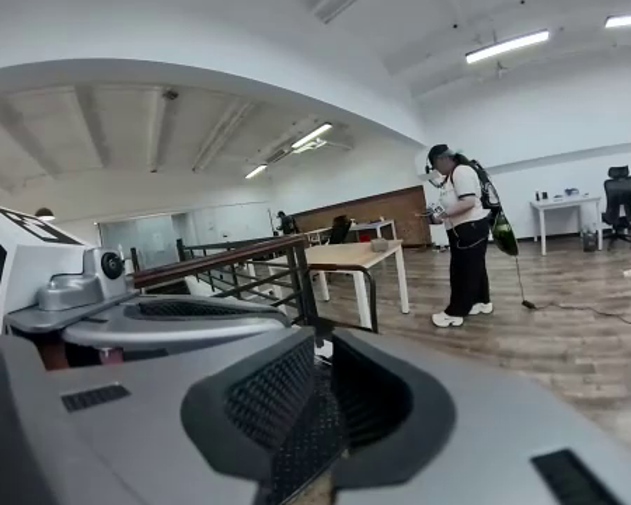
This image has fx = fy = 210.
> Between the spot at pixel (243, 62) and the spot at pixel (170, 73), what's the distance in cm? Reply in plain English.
Close to 50 cm.
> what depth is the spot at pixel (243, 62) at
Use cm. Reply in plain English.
Roughly 106 cm from the viewpoint.
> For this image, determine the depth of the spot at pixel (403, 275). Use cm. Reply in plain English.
Around 196 cm.
